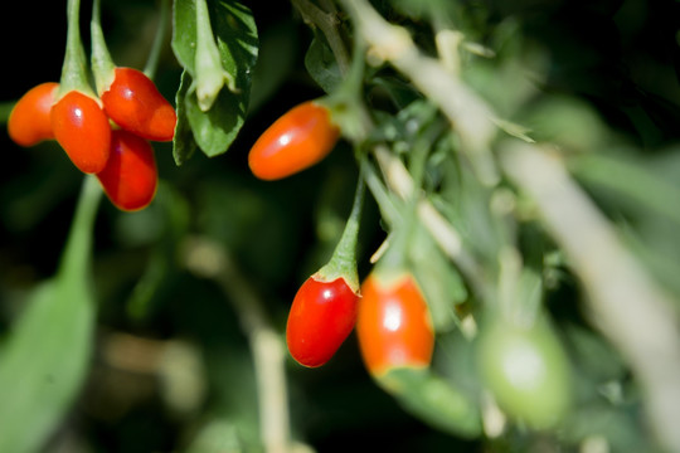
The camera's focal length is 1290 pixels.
the ripe red fruit @ <393, 325> breadth: 1.2 centimeters.
the berry stem @ <346, 246> grasp width: 0.3 centimeters.
approx. length of the berry stem @ <346, 246>: 2.1 centimeters.
camera depth of the green leaf @ <183, 125>: 24.4 centimeters.
the ripe red fruit @ <393, 325> compared to the berry stem @ <346, 246>, nearer: The ripe red fruit.
